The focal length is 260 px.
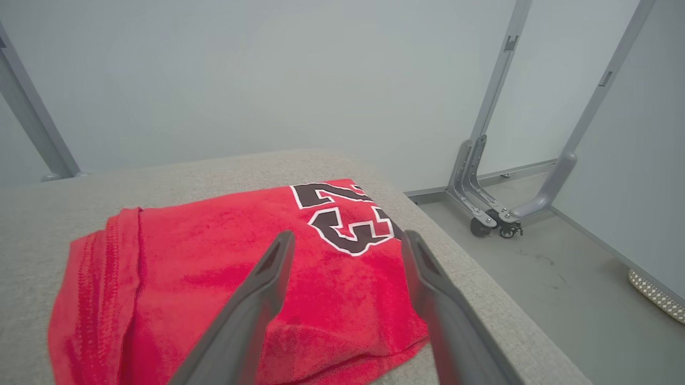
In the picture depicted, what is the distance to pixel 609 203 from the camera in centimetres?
64.1

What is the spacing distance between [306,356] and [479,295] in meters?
0.15

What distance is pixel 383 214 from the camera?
0.667ft

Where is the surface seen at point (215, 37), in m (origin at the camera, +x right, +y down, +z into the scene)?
(-0.230, -0.327, 0.480)

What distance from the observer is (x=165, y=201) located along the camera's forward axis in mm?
245

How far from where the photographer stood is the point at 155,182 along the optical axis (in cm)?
27.6

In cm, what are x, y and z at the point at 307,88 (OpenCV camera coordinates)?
(-7.3, -28.0, 58.8)

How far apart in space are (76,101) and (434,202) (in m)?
0.93

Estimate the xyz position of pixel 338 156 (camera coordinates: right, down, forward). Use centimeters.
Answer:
(-0.3, -8.1, 37.7)

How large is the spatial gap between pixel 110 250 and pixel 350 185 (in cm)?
17.1

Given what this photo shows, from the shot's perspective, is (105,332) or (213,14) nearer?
(105,332)

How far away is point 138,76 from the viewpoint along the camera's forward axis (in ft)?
1.56

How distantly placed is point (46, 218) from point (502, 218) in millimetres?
900

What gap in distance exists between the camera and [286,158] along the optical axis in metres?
0.35

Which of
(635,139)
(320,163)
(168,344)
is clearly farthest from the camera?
(635,139)

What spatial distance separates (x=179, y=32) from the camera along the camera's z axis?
458mm

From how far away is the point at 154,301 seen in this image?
0.12 m

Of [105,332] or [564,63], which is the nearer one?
[105,332]

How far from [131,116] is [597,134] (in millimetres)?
1072

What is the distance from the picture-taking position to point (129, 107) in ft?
1.63

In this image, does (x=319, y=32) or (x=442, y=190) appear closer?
(x=319, y=32)

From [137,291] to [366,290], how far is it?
119 mm

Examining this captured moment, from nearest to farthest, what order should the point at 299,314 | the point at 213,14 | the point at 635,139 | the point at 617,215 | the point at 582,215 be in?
the point at 299,314, the point at 213,14, the point at 635,139, the point at 617,215, the point at 582,215
